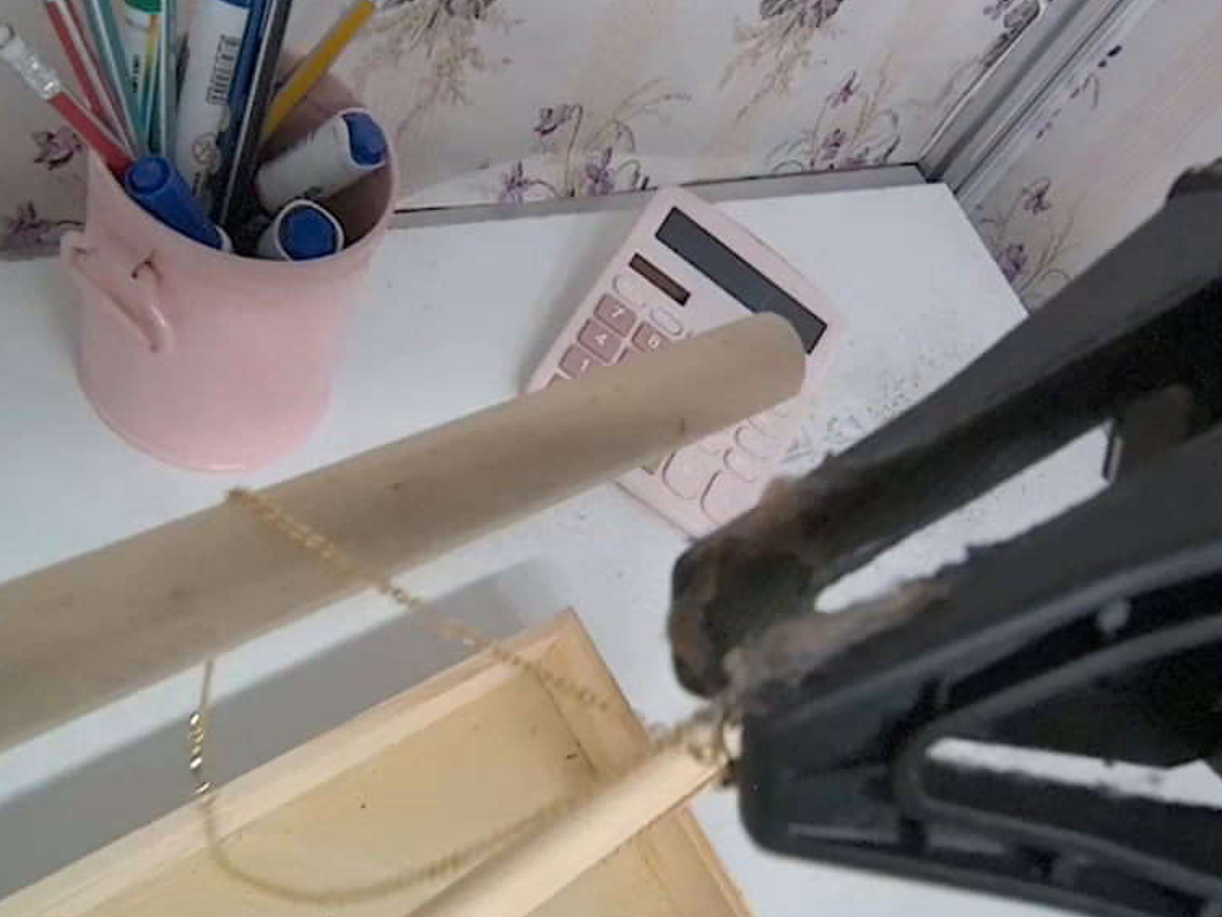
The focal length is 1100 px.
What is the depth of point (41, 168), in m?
0.421
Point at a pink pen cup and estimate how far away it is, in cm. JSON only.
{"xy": [215, 334], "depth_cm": 34.9}
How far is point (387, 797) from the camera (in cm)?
38.7
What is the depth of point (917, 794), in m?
0.094
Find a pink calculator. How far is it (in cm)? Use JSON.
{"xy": [691, 273], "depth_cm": 54.4}
